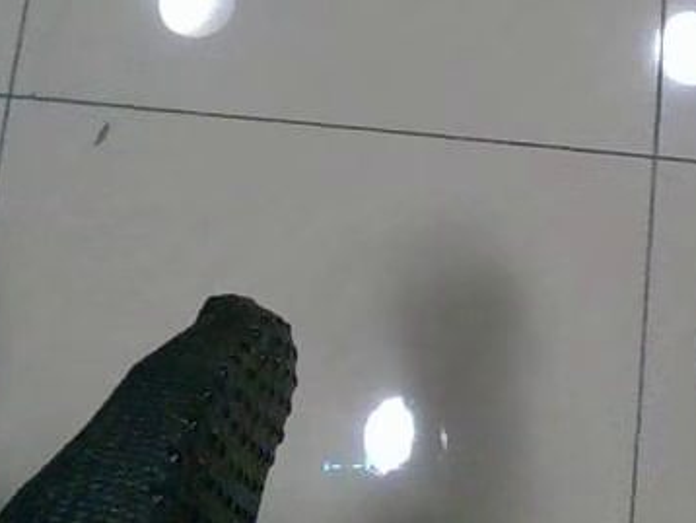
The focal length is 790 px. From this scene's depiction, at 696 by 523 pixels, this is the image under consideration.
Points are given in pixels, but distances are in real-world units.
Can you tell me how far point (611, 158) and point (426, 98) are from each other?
0.173 metres

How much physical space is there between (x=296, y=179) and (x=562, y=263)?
0.800 ft

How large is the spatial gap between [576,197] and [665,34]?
17.4 cm

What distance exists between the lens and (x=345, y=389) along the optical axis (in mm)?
676

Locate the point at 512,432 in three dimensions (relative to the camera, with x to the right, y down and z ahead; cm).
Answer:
(13.7, 14.2, 64.9)

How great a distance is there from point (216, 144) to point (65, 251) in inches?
6.36

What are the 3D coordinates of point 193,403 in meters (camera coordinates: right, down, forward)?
(-0.014, 0.013, 0.075)

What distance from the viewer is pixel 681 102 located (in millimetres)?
681

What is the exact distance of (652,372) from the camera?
644 millimetres

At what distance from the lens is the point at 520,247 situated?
67.5 cm

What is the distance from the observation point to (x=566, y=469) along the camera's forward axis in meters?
0.638

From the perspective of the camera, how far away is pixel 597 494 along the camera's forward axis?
2.073 ft

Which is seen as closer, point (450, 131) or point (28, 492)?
point (28, 492)

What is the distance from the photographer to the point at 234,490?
0.081 metres

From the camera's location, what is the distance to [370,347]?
2.228ft

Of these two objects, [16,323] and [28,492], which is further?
[16,323]

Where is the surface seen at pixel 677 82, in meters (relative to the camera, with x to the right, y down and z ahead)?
(0.295, -0.161, 0.682)

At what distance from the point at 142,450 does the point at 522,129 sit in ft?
2.166

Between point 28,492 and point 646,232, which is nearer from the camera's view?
point 28,492

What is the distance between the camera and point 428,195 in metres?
0.692

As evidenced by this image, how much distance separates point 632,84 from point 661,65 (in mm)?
32
